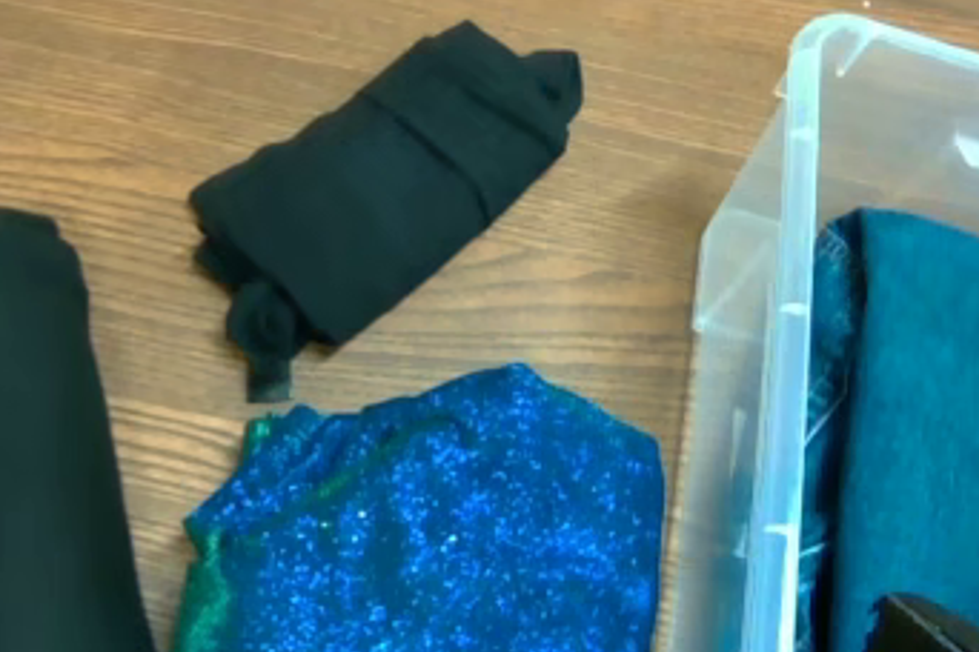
<question>gripper needs to line up with the container seen at <920, 127> — move left or right?</question>
<answer>right</answer>
<question>Would a person carrying the container seen at <920, 127> over to the glittery blue cloth seen at <419, 610> have to move it toward the right or the left side of the photo?</question>
<answer>left</answer>
<question>Using the container seen at <920, 127> as the origin, is the glittery blue cloth seen at <419, 610> up or down along the image's vertical axis?</question>
<answer>down</answer>
<question>would the gripper's fingertips end up beyond the glittery blue cloth seen at <419, 610> after going 10 centimeters forward? (yes/no)</question>
<answer>no</answer>
<question>Would the fingertips end up beyond the container seen at <920, 127> if the gripper moved forward exactly 77 centimeters? (yes/no)</question>
<answer>yes</answer>
